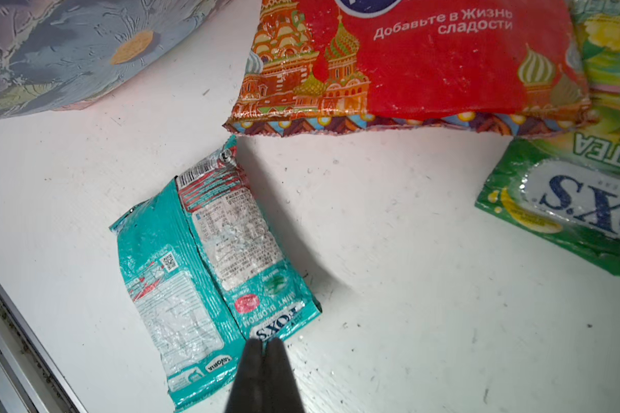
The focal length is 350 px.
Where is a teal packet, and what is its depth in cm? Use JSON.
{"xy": [216, 287], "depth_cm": 24.5}
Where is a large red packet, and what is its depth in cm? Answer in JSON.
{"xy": [414, 18], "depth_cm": 21.4}
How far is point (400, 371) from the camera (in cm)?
23.4
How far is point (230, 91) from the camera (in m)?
0.317
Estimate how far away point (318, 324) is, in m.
0.257
